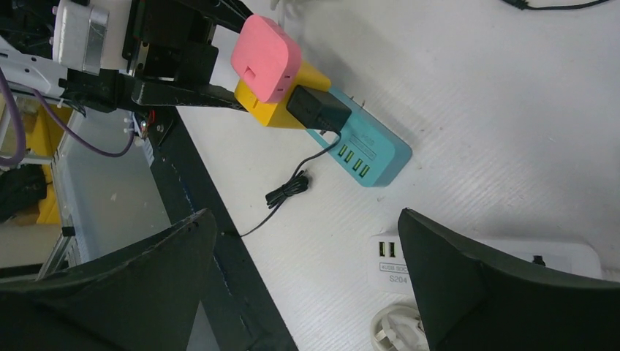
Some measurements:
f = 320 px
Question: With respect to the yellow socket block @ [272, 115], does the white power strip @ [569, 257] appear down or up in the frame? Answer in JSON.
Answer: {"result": "down"}

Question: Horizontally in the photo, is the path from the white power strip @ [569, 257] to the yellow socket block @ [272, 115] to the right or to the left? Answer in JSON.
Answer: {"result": "left"}

